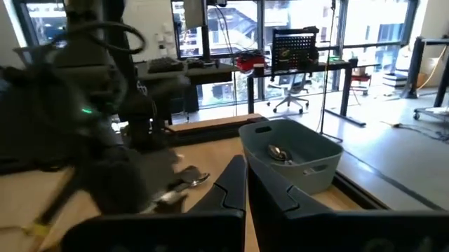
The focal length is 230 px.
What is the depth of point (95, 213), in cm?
39.6
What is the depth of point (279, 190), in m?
0.071
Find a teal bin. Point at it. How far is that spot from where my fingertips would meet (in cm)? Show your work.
Where the fingertips would meet: at (250, 165), depth ≈ 10.9 cm
Teal bin: at (313, 152), depth ≈ 48.3 cm
Forward = object depth - fingertip depth = 48.3 - 10.9 = 37.4 cm
Right of the fingertips ≈ 17.2 cm
Down from the fingertips ≈ 3.8 cm
Straight-line distance = √(forward² + right² + down²) = √(37.4² + 17.2² + 3.8²) = 41.3 cm
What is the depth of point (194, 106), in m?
3.605
